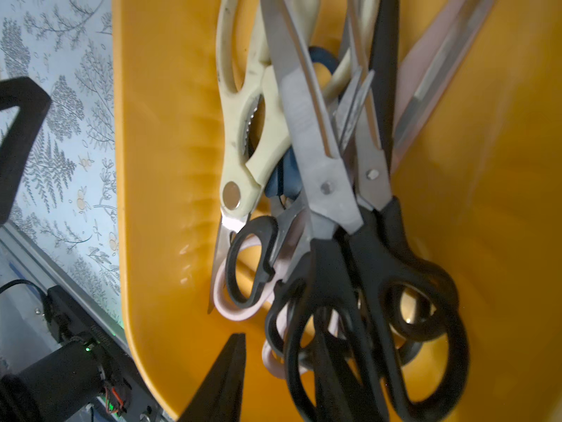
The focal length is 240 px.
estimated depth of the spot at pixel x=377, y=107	9.7 cm
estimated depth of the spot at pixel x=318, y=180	8.9 cm
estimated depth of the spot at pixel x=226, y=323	16.7 cm
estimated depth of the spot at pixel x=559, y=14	8.2 cm
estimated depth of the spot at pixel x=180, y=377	13.4 cm
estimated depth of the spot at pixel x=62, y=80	21.9 cm
